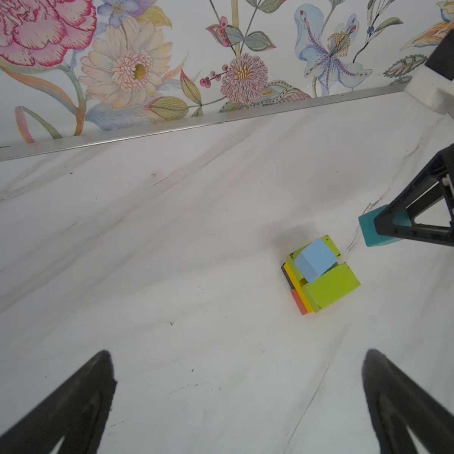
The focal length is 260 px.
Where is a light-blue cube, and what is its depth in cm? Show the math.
Pixel: (314, 260)
Endpoints: (300, 272), (329, 248)
Apparent span = √((329 − 300)² + (272 − 248)²) = 38 px
Real span ≈ 3.9 cm
Distance from the camera = focal length × real span ÷ apparent span = 260 × 3.9 ÷ 38 = 26.7 cm
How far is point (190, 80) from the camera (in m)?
0.428
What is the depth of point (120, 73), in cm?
38.4
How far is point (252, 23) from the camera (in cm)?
39.6
